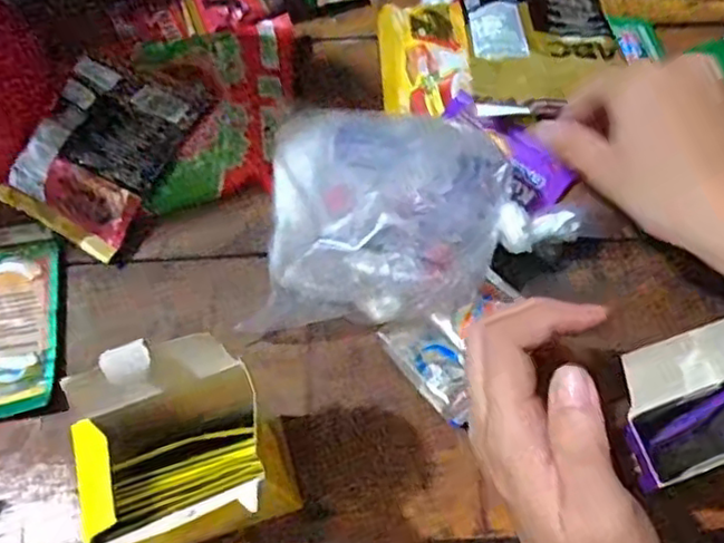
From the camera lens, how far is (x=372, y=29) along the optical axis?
430 millimetres

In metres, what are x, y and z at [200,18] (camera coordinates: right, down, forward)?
(-0.094, -0.148, 0.420)

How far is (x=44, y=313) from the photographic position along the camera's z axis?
36.3cm

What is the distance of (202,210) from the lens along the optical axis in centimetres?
38.1

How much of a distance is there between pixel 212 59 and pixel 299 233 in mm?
131

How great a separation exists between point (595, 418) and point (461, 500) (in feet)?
0.350

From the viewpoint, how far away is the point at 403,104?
0.400m

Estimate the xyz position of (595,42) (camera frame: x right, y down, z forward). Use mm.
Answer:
(127, -124, 381)

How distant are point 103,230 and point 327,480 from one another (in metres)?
0.172

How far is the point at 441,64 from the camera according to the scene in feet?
1.317

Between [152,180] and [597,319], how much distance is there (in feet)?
0.780

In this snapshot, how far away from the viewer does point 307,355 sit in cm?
34.7

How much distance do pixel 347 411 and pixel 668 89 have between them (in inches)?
7.94

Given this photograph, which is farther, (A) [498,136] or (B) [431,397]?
(A) [498,136]

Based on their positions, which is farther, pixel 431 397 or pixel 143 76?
pixel 143 76

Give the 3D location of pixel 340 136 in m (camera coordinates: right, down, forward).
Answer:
(-0.010, -0.068, 0.358)

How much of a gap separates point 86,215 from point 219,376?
0.162m

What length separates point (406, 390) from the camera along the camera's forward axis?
0.334 metres

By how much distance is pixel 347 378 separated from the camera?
34.1 cm

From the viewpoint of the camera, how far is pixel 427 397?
331 mm
